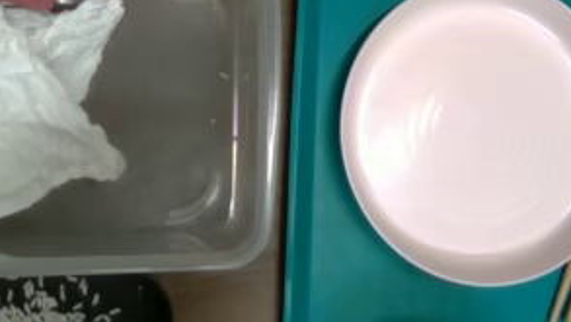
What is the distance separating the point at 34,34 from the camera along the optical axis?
13.27 inches

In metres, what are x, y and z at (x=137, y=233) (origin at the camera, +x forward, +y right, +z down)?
(0.373, -0.086, 0.042)

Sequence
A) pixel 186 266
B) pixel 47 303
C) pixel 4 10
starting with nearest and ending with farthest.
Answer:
pixel 186 266
pixel 4 10
pixel 47 303

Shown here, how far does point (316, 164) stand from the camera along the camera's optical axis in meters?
0.387

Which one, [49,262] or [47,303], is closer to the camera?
[49,262]

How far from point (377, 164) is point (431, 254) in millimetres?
65

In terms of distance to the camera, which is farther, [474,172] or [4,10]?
[474,172]

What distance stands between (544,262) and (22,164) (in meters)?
0.314

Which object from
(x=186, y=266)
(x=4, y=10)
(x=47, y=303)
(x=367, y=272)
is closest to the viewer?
(x=186, y=266)

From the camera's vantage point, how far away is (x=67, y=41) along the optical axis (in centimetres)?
34.4

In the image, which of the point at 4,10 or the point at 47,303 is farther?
the point at 47,303

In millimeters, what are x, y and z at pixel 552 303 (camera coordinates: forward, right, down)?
(401, 173, 92)

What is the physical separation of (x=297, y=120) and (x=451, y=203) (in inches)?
4.37

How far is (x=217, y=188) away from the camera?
379mm

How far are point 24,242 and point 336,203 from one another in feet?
0.591

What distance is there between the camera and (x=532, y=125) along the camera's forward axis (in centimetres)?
40.5

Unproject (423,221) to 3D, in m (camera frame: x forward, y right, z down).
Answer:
(0.391, 0.086, 0.038)

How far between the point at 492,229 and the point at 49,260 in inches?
10.27

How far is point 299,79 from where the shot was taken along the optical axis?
0.382 meters

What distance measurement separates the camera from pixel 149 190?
374mm

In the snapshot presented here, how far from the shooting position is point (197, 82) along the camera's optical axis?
38.0cm

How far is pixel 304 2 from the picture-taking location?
15.15 inches

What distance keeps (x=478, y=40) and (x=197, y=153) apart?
0.629 ft
